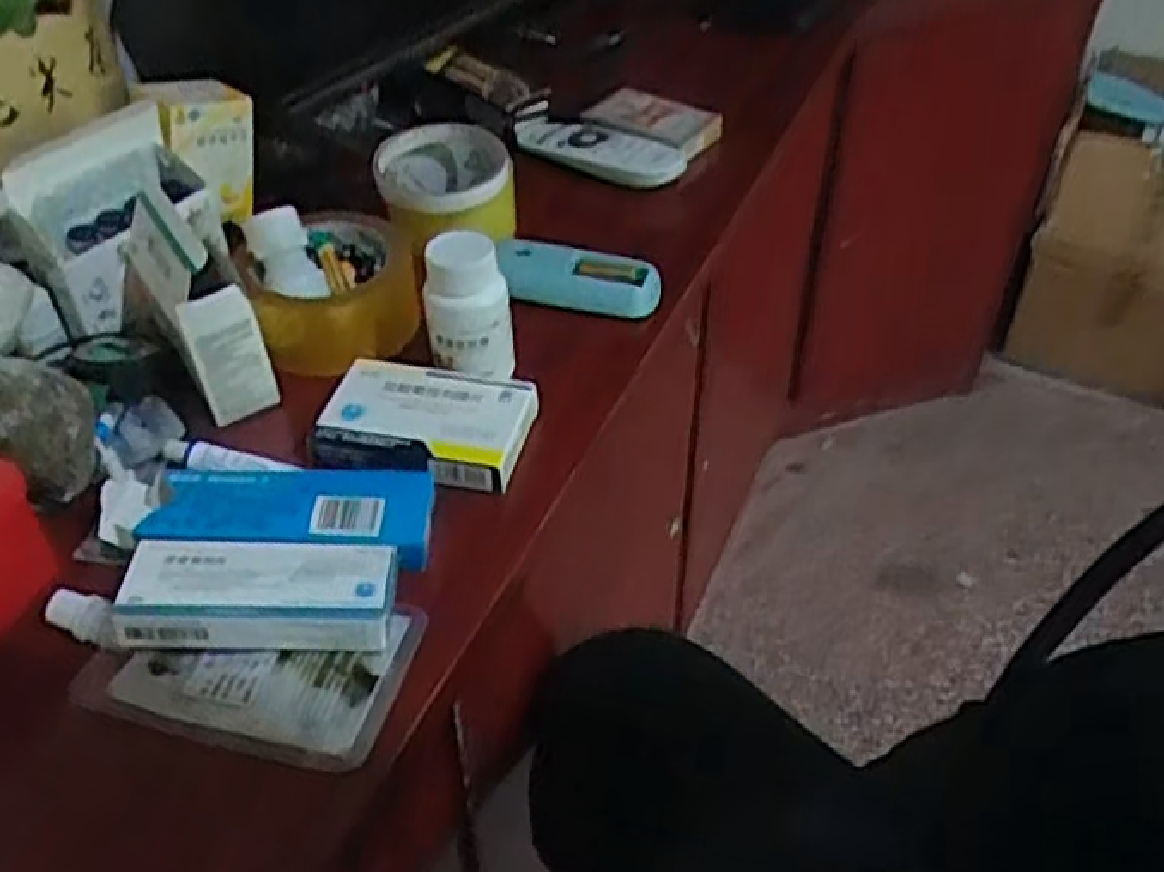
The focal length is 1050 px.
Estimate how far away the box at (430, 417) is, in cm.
53.6
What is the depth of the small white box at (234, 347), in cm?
53.0
